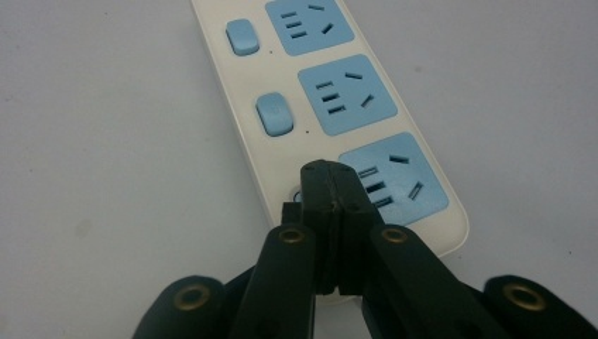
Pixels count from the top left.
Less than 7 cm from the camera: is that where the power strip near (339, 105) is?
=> Nope
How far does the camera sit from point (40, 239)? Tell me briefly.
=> About 12.8 cm.
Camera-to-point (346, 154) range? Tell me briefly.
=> I'd say 12.1 cm.
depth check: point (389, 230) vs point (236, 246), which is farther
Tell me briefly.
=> Point (236, 246) is more distant.
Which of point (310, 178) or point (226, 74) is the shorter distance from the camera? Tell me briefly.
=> Point (310, 178), it seems.
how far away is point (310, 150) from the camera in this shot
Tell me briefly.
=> 12.1 cm.
